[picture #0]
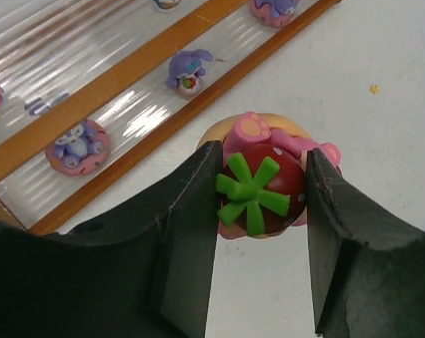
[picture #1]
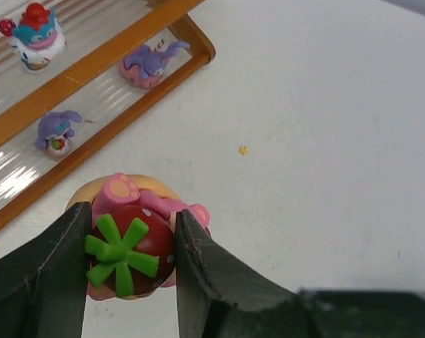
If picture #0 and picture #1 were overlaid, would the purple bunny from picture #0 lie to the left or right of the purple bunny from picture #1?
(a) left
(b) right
b

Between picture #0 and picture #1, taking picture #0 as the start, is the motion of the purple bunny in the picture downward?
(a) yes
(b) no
a

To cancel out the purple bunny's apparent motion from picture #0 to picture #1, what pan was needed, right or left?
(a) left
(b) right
a

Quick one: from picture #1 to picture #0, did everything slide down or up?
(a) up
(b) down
a

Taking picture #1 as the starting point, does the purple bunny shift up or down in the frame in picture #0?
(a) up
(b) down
a

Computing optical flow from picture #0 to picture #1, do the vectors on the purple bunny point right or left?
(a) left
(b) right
a

